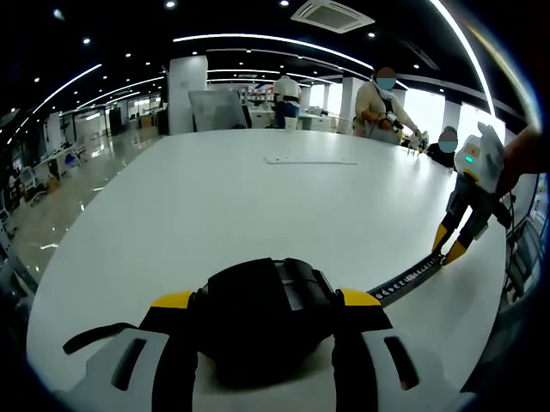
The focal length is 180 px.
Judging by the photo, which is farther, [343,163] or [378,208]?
[343,163]

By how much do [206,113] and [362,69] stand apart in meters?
5.193

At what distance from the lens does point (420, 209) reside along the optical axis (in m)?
0.328

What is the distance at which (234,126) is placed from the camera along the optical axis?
113.5 centimetres

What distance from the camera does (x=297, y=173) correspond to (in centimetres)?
43.2

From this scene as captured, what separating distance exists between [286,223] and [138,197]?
0.292 meters

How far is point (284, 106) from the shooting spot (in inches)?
85.25

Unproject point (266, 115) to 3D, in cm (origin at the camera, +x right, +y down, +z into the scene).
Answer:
(-7.0, -152.5, 265.0)

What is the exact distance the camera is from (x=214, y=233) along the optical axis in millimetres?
233

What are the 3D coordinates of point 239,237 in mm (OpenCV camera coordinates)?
(-41, 35, 231)

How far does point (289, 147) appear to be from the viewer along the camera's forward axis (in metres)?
0.652

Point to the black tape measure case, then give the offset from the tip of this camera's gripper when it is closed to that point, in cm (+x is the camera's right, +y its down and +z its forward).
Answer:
(262,309), offset (-0.7, -1.8, -4.9)

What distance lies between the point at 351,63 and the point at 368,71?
0.661m

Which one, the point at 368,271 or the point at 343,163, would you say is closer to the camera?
the point at 368,271

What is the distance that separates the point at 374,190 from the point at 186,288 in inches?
16.88

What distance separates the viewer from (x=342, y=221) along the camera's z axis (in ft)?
0.899

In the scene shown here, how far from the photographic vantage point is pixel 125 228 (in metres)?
0.218
